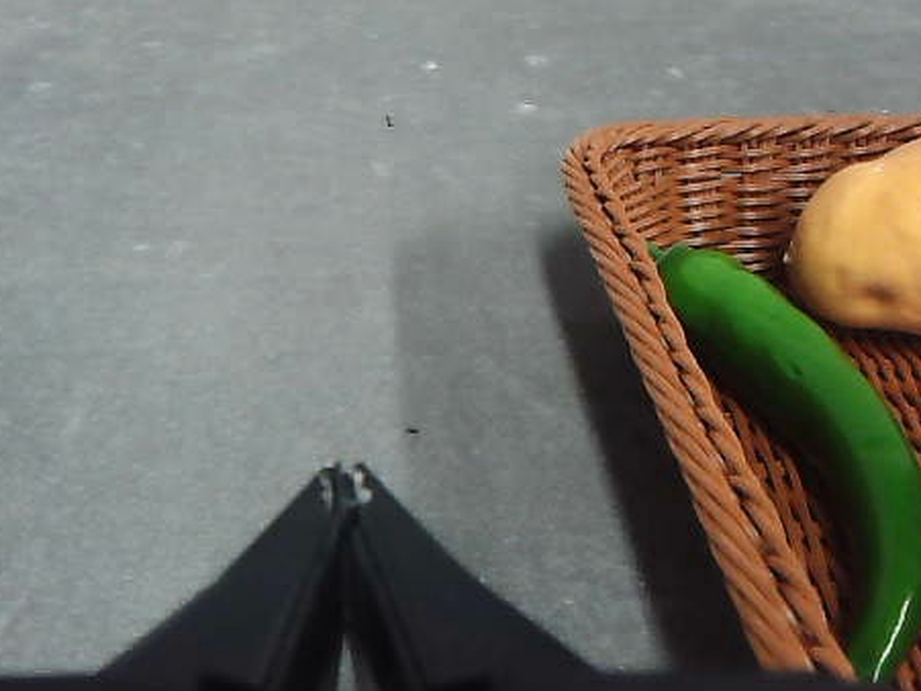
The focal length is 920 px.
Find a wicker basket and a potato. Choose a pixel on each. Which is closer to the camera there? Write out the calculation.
Wicker basket: pixel (656, 307), depth ≈ 25.5 cm
Potato: pixel (901, 236), depth ≈ 28.2 cm
Compare the depths: 25.5 < 28.2
Closer to the camera: wicker basket
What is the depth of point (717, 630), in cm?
23.9
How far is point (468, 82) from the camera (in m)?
0.539
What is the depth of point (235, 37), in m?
0.616
